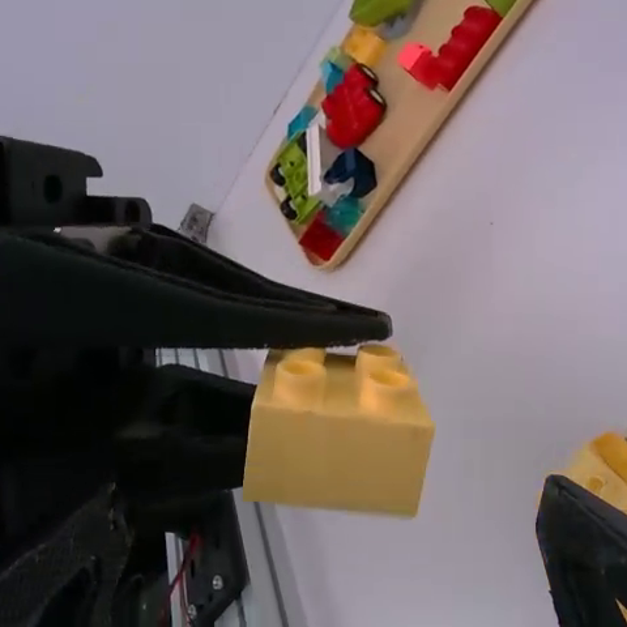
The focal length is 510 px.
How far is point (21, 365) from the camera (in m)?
0.106
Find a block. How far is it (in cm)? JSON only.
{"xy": [340, 451], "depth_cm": 9.2}
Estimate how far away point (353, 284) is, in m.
0.453
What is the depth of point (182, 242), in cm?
14.1
